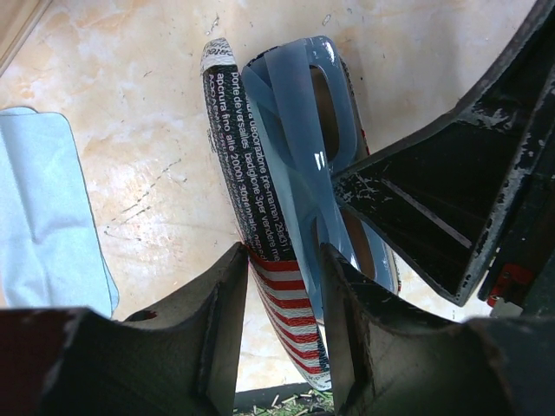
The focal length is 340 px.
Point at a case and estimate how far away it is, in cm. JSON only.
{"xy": [230, 147], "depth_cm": 11.8}
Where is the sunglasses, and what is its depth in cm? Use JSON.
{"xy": [295, 130], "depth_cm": 15.6}
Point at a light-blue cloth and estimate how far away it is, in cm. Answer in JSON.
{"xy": [43, 217], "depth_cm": 20.5}
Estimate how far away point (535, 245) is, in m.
0.092
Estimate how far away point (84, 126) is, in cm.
19.7
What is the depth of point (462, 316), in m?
0.217
